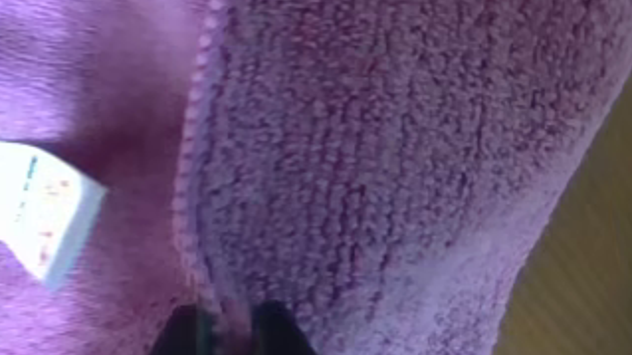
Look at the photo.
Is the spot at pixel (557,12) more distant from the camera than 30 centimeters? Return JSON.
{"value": false}
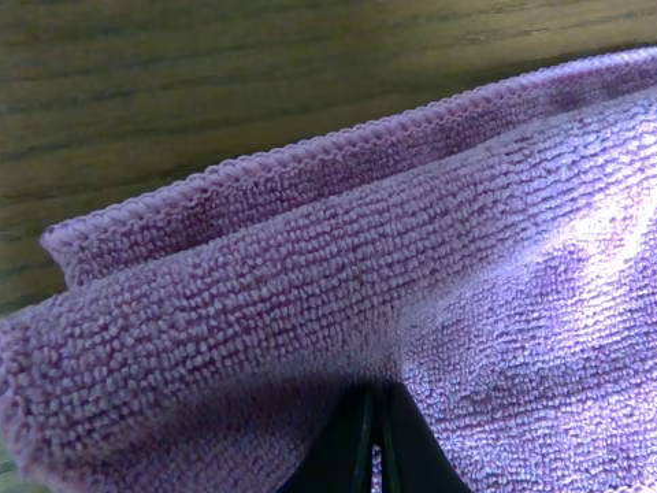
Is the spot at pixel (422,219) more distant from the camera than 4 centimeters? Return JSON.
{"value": true}
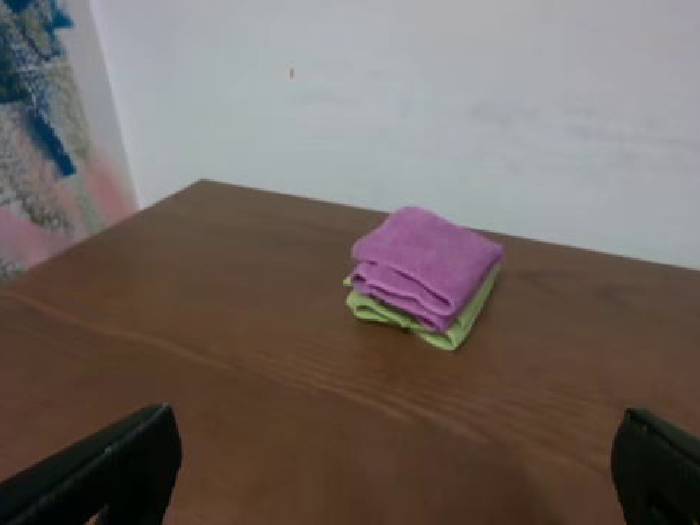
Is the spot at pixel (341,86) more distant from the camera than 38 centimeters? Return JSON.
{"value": true}
